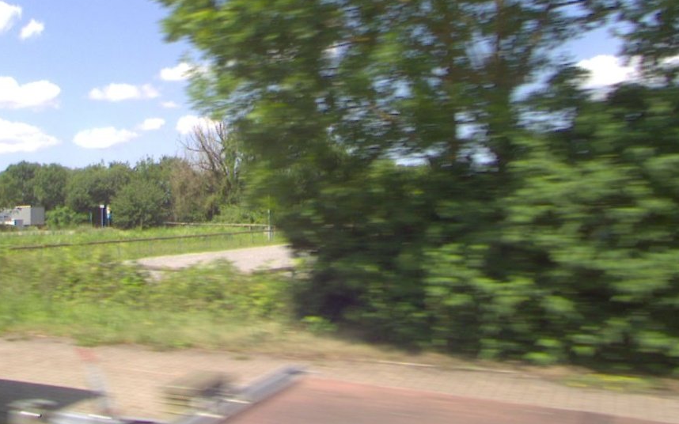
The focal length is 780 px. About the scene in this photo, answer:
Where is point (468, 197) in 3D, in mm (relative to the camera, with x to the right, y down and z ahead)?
(1265, -137, 8389)

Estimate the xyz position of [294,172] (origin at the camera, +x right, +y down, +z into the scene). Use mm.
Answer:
(-609, -491, 10330)

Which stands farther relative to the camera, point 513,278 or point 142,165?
point 142,165

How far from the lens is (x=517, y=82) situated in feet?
28.8

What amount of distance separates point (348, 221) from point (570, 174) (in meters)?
2.66

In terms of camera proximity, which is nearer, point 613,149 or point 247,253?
point 613,149

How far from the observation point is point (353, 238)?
8665 millimetres

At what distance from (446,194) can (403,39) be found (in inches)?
83.6

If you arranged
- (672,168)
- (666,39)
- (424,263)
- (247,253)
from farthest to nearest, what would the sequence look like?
(247,253) → (666,39) → (424,263) → (672,168)

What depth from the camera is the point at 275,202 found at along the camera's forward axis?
32.5ft

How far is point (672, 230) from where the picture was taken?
6772 mm

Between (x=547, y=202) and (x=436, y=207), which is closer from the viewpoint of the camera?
(x=547, y=202)

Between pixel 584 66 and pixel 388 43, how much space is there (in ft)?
16.3

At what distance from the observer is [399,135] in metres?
10.5

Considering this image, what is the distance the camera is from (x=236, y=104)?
34.1 ft

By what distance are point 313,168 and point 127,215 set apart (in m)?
52.1

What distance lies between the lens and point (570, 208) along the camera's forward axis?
7060 millimetres

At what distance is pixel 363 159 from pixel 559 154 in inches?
91.7

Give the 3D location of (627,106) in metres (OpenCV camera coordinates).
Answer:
(2.54, -0.92, 7.80)

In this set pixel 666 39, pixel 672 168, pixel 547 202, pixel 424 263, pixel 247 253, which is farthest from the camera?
pixel 247 253

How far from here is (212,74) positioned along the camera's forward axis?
35.3 ft

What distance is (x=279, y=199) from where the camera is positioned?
9.58 m

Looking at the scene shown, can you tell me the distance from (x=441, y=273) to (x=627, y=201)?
1.53 meters
